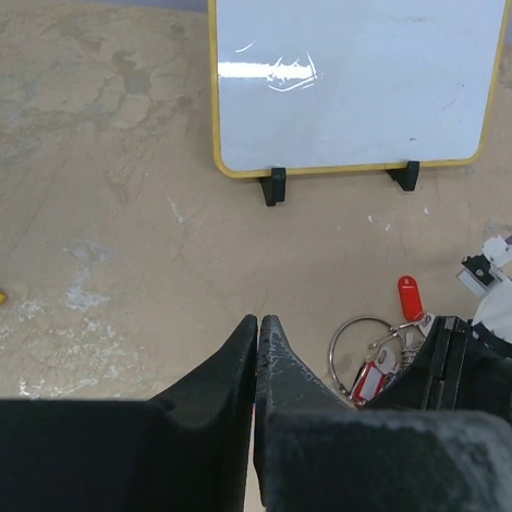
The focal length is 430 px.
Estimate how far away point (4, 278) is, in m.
0.33
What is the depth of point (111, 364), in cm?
34.0
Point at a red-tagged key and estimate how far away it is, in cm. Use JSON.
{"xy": [411, 300], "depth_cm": 43.3}
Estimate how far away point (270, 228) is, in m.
0.41
